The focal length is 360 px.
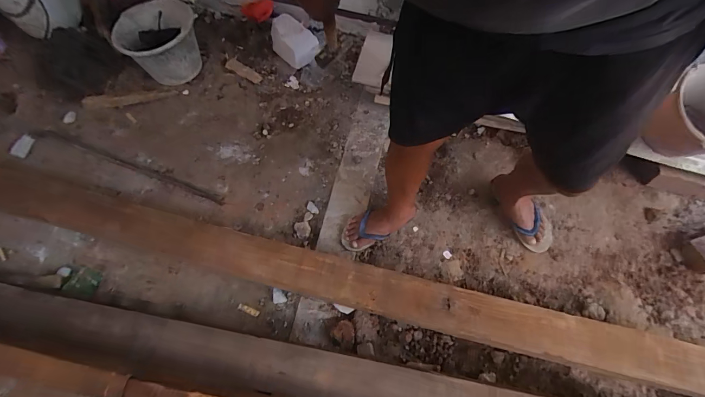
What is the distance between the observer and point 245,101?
144.5cm

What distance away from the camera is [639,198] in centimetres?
126.4

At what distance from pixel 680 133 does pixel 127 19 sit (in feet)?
6.18

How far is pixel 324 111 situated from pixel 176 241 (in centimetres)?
73.0

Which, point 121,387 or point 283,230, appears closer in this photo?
point 121,387

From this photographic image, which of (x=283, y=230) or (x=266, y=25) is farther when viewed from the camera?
(x=266, y=25)

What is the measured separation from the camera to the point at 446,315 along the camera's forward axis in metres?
0.98

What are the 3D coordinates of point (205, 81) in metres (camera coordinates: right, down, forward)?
(-0.619, -0.493, 1.513)

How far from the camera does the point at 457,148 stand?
1.36m

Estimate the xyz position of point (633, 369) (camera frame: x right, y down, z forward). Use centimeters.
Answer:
(70.1, 42.7, 89.9)

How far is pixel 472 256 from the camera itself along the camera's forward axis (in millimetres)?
1166

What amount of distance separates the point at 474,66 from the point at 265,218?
85.8cm

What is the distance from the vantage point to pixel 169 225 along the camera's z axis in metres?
1.14

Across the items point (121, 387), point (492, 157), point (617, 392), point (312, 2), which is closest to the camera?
point (312, 2)

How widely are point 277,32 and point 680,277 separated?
1.70 meters

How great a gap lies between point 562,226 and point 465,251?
33.8 cm

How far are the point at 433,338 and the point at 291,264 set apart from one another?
0.47m

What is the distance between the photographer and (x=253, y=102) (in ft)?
4.74

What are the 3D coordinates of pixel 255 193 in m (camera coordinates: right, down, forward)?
(-0.338, -0.016, 1.256)

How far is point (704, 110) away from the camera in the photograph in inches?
43.57

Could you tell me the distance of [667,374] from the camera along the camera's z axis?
89.6 cm

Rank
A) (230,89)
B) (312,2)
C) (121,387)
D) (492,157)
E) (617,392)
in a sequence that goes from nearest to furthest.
1. (312,2)
2. (121,387)
3. (617,392)
4. (492,157)
5. (230,89)

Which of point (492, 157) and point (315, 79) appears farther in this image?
point (315, 79)
